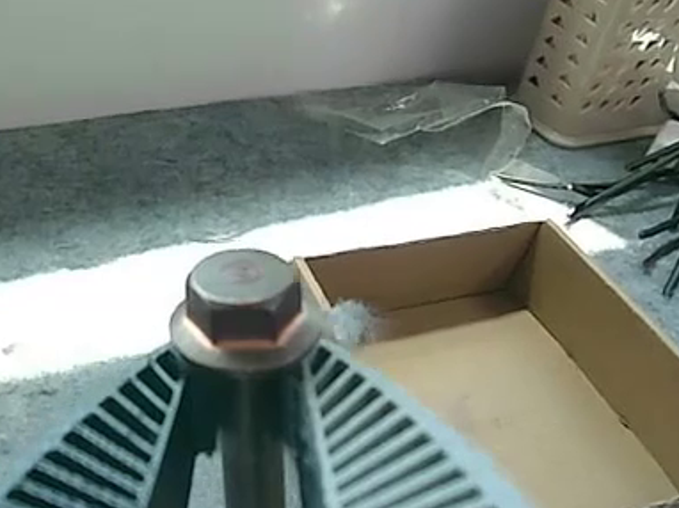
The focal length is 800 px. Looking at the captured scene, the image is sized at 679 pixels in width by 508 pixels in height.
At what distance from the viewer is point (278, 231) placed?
0.46m

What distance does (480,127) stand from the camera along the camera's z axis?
62.5 centimetres

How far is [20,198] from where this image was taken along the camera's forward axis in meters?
0.43

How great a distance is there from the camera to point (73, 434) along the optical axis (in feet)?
0.33

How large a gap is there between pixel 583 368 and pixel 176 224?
0.745 feet

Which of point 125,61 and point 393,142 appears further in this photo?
point 393,142

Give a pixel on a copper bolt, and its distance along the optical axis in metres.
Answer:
[244, 315], 0.113 metres

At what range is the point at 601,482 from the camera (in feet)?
1.23

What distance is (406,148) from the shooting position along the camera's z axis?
571 millimetres

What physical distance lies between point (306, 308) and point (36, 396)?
251mm

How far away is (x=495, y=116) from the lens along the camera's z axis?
64.5 cm

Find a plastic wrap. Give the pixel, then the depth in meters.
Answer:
(407, 118), 0.607 meters

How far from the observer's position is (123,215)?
17.36 inches

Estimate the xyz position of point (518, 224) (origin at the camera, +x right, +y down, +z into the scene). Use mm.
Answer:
(92, -15, 426)

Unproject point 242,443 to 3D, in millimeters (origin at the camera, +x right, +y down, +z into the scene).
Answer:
(-15, 29, 123)

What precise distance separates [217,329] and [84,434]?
0.078 feet

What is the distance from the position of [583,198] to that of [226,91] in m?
0.26

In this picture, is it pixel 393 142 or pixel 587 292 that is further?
pixel 393 142
